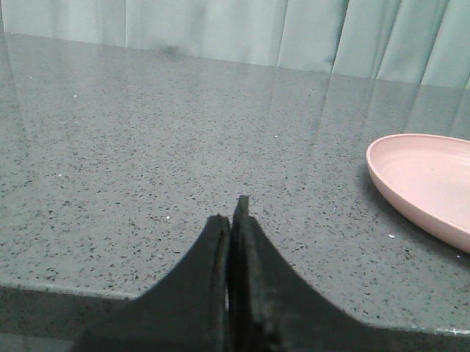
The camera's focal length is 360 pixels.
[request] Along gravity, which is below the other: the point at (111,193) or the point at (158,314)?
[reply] the point at (111,193)
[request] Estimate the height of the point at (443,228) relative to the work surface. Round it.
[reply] 2 cm
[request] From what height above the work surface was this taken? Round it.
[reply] 15 cm
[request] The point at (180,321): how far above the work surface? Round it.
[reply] 10 cm
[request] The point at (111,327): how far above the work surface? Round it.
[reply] 10 cm
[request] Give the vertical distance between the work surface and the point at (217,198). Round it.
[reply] 0 cm
